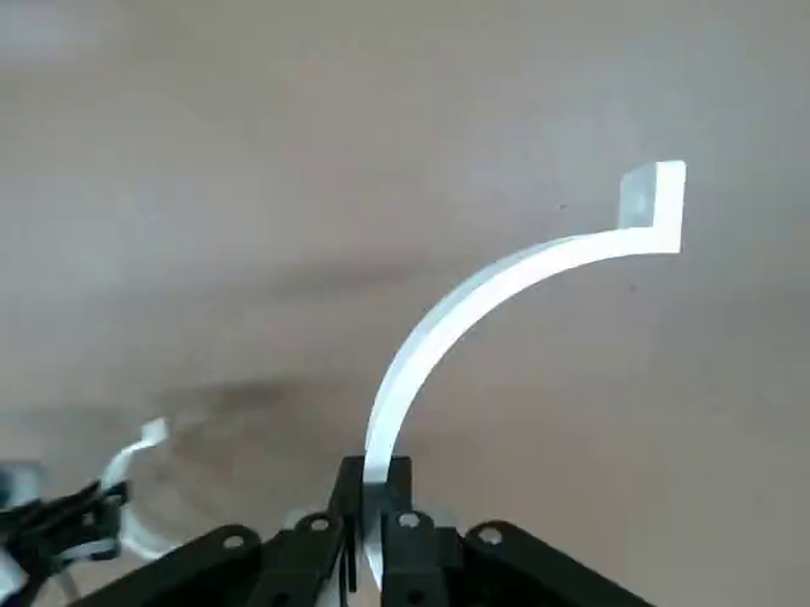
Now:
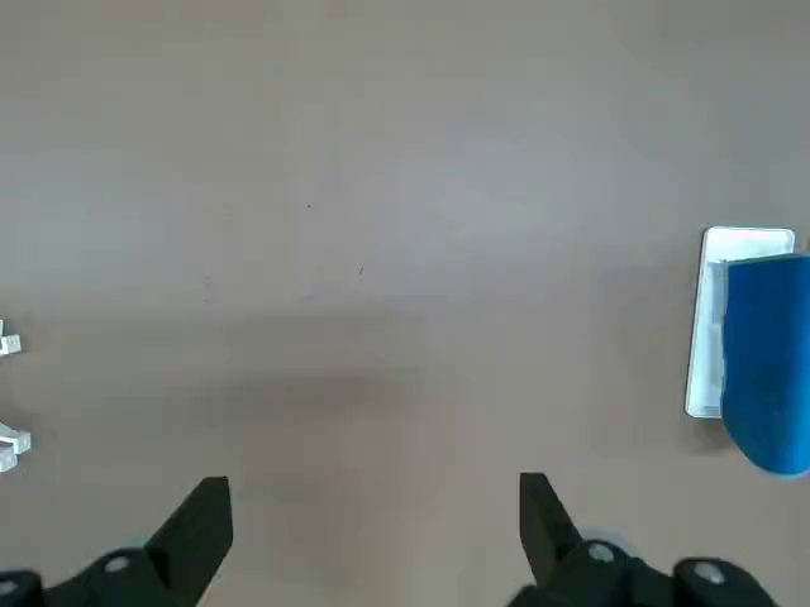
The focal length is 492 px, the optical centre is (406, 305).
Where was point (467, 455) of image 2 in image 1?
[782, 515]
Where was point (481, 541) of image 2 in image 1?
out of view
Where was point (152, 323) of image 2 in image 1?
[365, 374]
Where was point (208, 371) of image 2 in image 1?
[439, 429]
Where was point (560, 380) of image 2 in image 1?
out of view
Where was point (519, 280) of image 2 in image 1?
out of view
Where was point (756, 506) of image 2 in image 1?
out of view
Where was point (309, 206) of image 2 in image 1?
[566, 209]
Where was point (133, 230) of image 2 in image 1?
[335, 260]
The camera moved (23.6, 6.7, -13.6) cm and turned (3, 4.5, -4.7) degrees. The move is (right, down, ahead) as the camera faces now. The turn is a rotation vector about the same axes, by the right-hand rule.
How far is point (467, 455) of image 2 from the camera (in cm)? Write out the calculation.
In image 1: (782, 515)
Lens distortion: small
Corrected for the turn = (782, 515) rotated by (-3, -4.5, 4.7) degrees = (714, 562)
Disparity in x = 714 - 467 = 247 px
Pixels from centre = 714 - 406 = 308 px
Depth = (focal length × move right - pixels from centre × move ahead) / disparity = (492 × 23.6 - 308 × (-13.6)) / 247 = (11611.2 - (-4188.8)) / 247 = 15800 / 247 = 64.0 cm
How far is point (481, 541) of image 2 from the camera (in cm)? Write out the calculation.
In image 1: out of view, so can't triangulate
Estimated depth ≈ 64.4 cm
